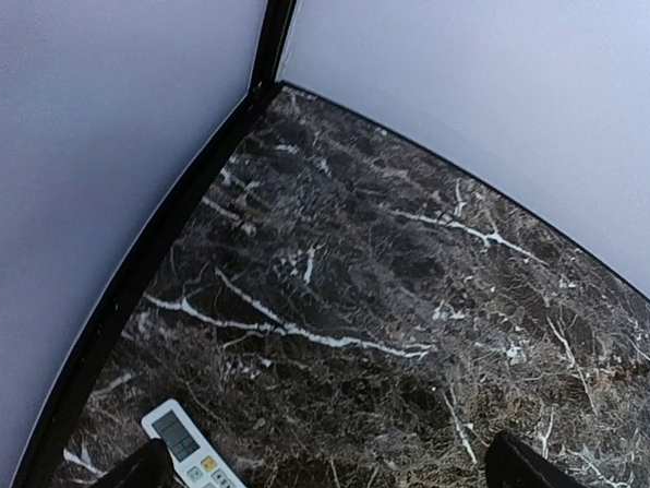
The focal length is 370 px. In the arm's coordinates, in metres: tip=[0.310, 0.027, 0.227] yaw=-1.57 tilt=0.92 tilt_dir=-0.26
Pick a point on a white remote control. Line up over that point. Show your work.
White remote control: at (202, 468)
Going straight down, the gripper lands at: (243, 443)
Gap right in the picture ≈ -0.034 m
Gap up in the picture ≈ -0.023 m
Picture right, in the arm's axes = (cos(yaw), sin(yaw)) = (cos(-1.57), sin(-1.57)) = (0.001, -1.000)
Picture up, in the arm's axes = (-sin(yaw), cos(yaw)) = (1.000, 0.001)
Move = gap right × picture right + gap up × picture up = -0.034 × (0.001, -1.000) + (-0.023) × (1.000, 0.001) = (-0.023, 0.034) m
New position = tip + move = (0.310, 0.027) + (-0.023, 0.034) = (0.287, 0.061) m
Length of the move = √((-0.023)² + 0.034²) = 0.041 m
Already lined up (within 0.02 m)? 0.041 ≥ 0.02, so no
